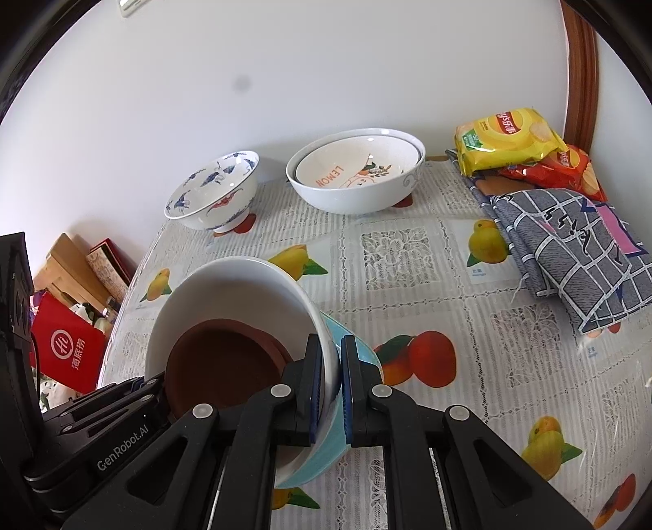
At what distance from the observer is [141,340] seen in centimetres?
28.8

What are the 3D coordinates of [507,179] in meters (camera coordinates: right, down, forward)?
(0.282, -0.157, 0.305)

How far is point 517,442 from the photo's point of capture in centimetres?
13.1

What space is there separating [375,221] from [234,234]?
0.728ft

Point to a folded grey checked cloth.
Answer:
(571, 245)

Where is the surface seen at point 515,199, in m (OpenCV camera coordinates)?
(0.217, -0.092, 0.226)

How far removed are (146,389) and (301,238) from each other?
266mm

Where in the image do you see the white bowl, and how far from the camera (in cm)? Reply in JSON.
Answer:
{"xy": [227, 285], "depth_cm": 13.8}

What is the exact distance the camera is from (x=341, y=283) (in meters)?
0.273

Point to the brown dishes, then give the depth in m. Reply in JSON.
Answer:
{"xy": [219, 366], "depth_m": 0.120}

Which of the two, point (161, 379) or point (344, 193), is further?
point (344, 193)

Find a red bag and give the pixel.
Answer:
(65, 347)

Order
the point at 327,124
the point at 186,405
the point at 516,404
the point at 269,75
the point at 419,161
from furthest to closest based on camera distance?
the point at 327,124, the point at 269,75, the point at 419,161, the point at 516,404, the point at 186,405

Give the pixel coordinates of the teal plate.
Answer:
[367,354]

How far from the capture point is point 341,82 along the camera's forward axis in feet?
1.068

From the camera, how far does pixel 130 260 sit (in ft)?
2.034

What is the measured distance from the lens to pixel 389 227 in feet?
0.988

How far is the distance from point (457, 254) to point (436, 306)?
2.93 inches

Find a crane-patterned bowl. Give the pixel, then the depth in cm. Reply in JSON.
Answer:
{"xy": [214, 191], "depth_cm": 42.3}

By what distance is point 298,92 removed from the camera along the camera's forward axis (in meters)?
0.338

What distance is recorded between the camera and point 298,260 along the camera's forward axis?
0.294 metres

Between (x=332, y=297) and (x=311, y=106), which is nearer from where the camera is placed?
(x=332, y=297)

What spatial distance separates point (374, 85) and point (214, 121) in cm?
29.3
